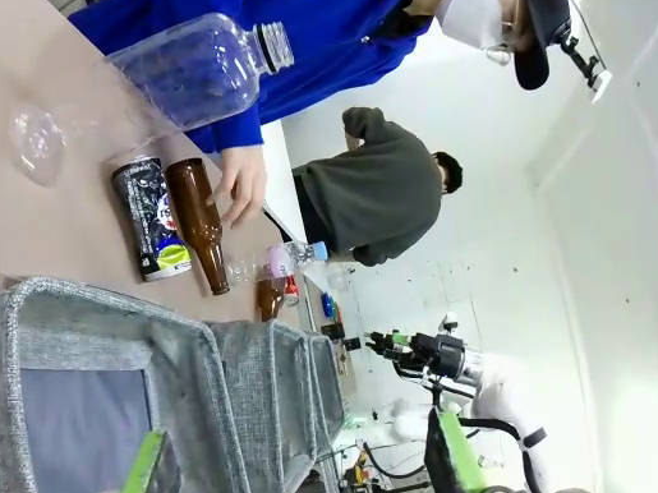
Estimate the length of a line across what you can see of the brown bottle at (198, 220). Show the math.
Physical span ≈ 19.3 cm
Edge pixels: (181, 161), (219, 293)
Apparent span = sqrt((219 - 181)^2 + (293 - 161)^2) = 137 px
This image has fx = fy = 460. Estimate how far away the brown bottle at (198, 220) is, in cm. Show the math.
Depth = focal length * physical span / apparent span = 460 * 19.3 / 137 = 64.8 cm
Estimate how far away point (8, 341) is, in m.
0.191
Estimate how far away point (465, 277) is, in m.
3.841
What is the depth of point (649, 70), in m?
1.520
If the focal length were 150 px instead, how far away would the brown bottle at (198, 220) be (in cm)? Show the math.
Depth = focal length * physical span / apparent span = 150 * 19.3 / 137 = 21.1 cm
